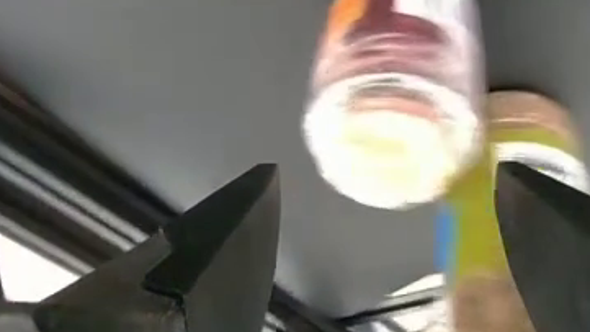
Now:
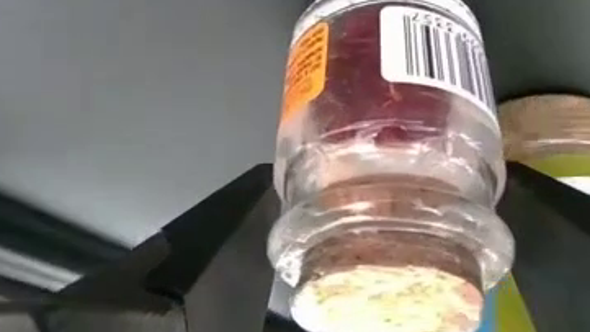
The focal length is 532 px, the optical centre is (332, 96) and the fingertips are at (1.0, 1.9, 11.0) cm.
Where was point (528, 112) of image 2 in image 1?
[497, 100]
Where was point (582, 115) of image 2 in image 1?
[535, 105]
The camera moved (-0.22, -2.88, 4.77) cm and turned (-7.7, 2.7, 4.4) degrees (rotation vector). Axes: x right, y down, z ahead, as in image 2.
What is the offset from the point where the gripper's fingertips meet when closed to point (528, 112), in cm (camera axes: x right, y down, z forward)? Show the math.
In image 1: (497, 100)
Lens distortion: small
Without the rotation = (497, 100) rotated by (7.7, -2.7, -4.4) degrees = (468, 17)
Shift in y = 17 - 112 = -95 px
Pixels from centre = 17 - 96 = -79 px
Depth = (focal length * move down - pixels from centre * move ahead) / shift = (532 * (-2.88) - (-79) * 4.77) / (-95) = (-1532.16 - (-376.83)) / (-95) = -1155.33 / (-95) = 12.2 cm
Right of the camera = (x - centre x) * depth / focal length = (528 - 332) * 12.2 / 532 = 4.5 cm
Down from the camera = (y - centre y) * depth / focal length = (112 - 96) * 12.2 / 532 = 0.4 cm
From the fingertips = (right, down, depth) - fingertips = (4.5, 0.4, 12.2) - (1.0, 1.9, 11.0) = (3.5, -1.5, 1.2) cm
Between the fingers? no
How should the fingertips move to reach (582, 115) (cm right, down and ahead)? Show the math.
In image 1: (535, 105)
Lens distortion: small
Without the rotation = (535, 105) rotated by (7.7, -2.7, -4.4) degrees = (506, 19)
Shift in y = 19 - 115 = -96 px
Pixels from centre = 19 - 96 = -77 px
Depth = (focal length * move down - pixels from centre * move ahead) / shift = (532 * (-2.88) - (-77) * 4.77) / (-96) = (-1532.16 - (-367.29)) / (-96) = -1164.87 / (-96) = 12.1 cm
Right of the camera = (x - centre x) * depth / focal length = (582 - 332) * 12.1 / 532 = 5.7 cm
Down from the camera = (y - centre y) * depth / focal length = (115 - 96) * 12.1 / 532 = 0.4 cm
From the fingertips = (right, down, depth) - fingertips = (5.7, 0.4, 12.1) - (1.0, 1.9, 11.0) = (4.7, -1.5, 1.1) cm
Between the fingers? no
